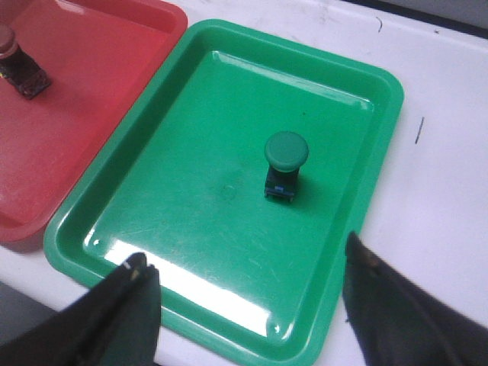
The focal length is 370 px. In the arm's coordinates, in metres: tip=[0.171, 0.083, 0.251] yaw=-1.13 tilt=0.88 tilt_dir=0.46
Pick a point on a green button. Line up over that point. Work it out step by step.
Green button: pixel (287, 149)
Spot straight below the gripper: (260, 347)
Error right in the picture ≈ 0.029 m
Error up in the picture ≈ 0.146 m
Picture right, in the arm's axes = (cos(yaw), sin(yaw)) = (cos(-1.13), sin(-1.13)) = (0.427, -0.904)
Picture up, in the arm's axes = (-sin(yaw), cos(yaw)) = (0.904, 0.427)
Move = error right × picture right + error up × picture up = 0.029 × (0.427, -0.904) + 0.146 × (0.904, 0.427) = (0.144, 0.036) m
Target = tip + move = (0.171, 0.083) + (0.144, 0.036) = (0.315, 0.119) m
Length of the move = √(0.144² + 0.036²) = 0.148 m
Lined up already (within 0.02 m)? 0.148 ≥ 0.02, so no
